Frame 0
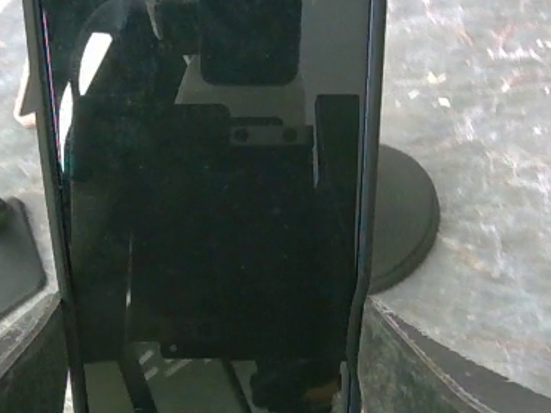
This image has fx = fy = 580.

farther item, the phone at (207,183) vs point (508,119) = point (508,119)
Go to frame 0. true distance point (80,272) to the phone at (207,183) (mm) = 36
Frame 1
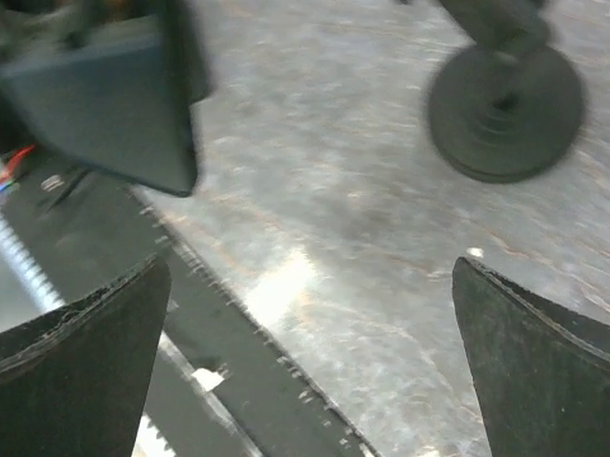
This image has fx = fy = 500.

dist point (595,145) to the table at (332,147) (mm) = 190
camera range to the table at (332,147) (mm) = 394
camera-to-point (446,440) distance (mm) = 336
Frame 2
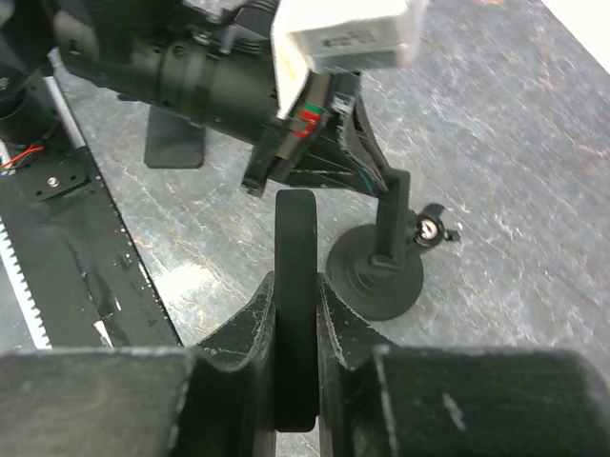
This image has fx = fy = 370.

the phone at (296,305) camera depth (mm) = 103
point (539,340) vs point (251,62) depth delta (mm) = 238
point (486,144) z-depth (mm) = 497
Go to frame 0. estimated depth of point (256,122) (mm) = 126
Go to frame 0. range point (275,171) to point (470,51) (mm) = 346
